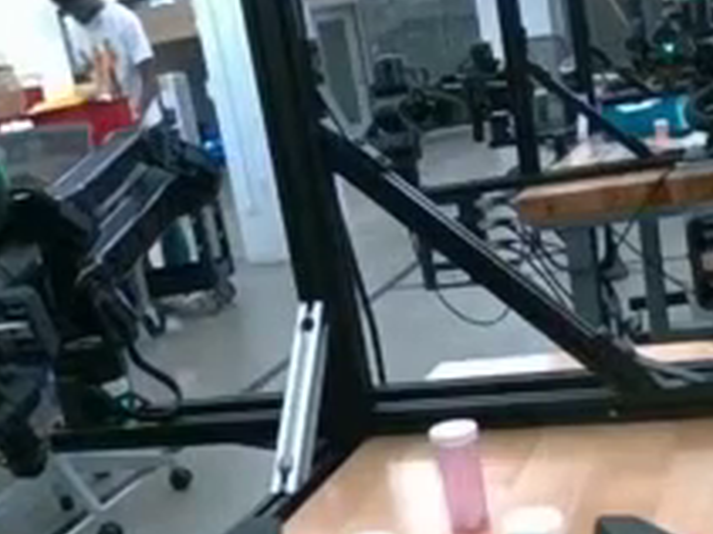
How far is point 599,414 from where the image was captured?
2.498 ft

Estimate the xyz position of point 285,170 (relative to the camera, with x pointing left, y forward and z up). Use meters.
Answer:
(0.050, 0.797, 0.067)

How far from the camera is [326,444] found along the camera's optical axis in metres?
0.796

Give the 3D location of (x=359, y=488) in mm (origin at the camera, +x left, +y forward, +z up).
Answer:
(-3, 721, -148)

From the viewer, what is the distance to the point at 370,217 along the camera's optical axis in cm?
89.7

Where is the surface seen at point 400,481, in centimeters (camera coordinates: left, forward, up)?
(-2.9, 71.4, -14.2)

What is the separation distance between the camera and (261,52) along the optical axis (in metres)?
0.782

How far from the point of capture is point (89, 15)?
505.4 cm

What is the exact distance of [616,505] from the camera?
2.029 ft

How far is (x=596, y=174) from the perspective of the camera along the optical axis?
7.277ft

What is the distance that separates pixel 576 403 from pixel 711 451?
0.385 ft

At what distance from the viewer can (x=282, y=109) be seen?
785 mm

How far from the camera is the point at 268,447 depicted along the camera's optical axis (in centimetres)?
86.7
